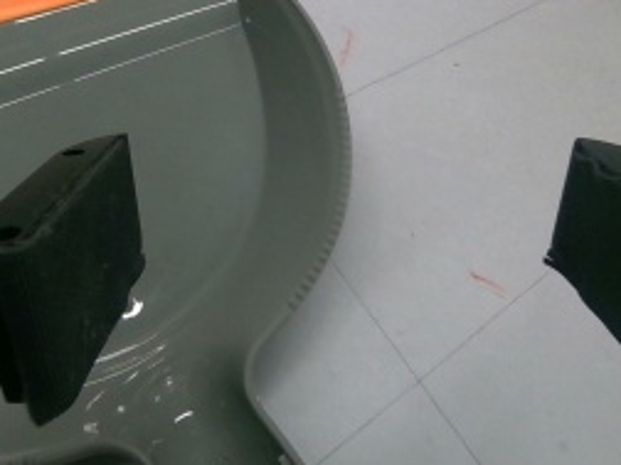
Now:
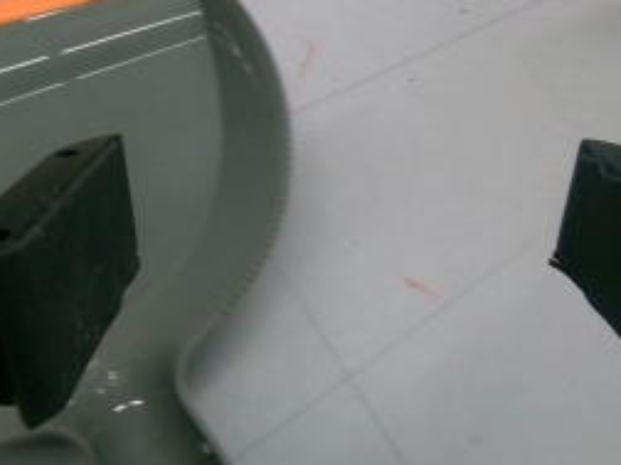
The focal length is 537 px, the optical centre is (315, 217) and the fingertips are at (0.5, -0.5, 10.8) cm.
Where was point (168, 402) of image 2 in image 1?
[236, 409]
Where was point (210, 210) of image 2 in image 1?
[259, 205]
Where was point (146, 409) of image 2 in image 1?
[210, 418]
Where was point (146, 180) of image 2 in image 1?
[186, 176]
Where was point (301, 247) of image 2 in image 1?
[359, 241]
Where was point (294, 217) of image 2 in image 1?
[351, 209]
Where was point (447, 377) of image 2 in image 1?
[522, 377]
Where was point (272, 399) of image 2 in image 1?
[342, 405]
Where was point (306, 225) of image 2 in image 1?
[362, 217]
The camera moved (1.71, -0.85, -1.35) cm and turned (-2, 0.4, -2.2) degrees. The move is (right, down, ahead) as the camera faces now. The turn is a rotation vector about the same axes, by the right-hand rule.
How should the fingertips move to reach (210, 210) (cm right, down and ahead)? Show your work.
In image 1: (259, 205)
Lens distortion: small
Corrected for the turn = (259, 205) rotated by (2, -0.4, 2.2) degrees = (256, 184)
Disparity in x = 256 − 210 = 46 px
Pixels from centre = 256 − 315 = -59 px
Depth = (focal length × move right − pixels from centre × move ahead) ÷ disparity = (537 × 1.71 − (-59) × (-1.35)) ÷ 46 = (918.27 − 79.65) ÷ 46 = 838.62 ÷ 46 = 18.2 cm
Right of the camera = (x − centre x) × depth ÷ focal length = (210 − 315) × 18.2 ÷ 537 = -3.6 cm
Down from the camera = (y − centre y) × depth ÷ focal length = (210 − 217) × 18.2 ÷ 537 = -0.2 cm
Offset = (right, down, depth) − fingertips = (-3.6, -0.2, 18.2) − (0.5, -0.5, 10.8) = (-4.1, 0.3, 7.4) cm
Between the fingers? no
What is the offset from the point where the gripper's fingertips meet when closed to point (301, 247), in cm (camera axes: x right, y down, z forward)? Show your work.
In image 1: (359, 241)
Lens distortion: small
Corrected for the turn = (359, 241) rotated by (2, -0.4, 2.2) degrees = (355, 224)
Disparity in x = 355 − 301 = 54 px
Pixels from centre = 355 − 315 = 40 px
Depth = (focal length × move right − pixels from centre × move ahead) ÷ disparity = (537 × 1.71 − 40 × (-1.35)) ÷ 54 = (918.27 − (-54)) ÷ 54 = 972.27 ÷ 54 = 18.0 cm
Right of the camera = (x − centre x) × depth ÷ focal length = (301 − 315) × 18.0 ÷ 537 = -0.5 cm
Down from the camera = (y − centre y) × depth ÷ focal length = (247 − 217) × 18.0 ÷ 537 = 1.0 cm
Offset = (right, down, depth) − fingertips = (-0.5, 1.0, 18.0) − (0.5, -0.5, 10.8) = (-1.0, 1.5, 7.2) cm
Between the fingers? no
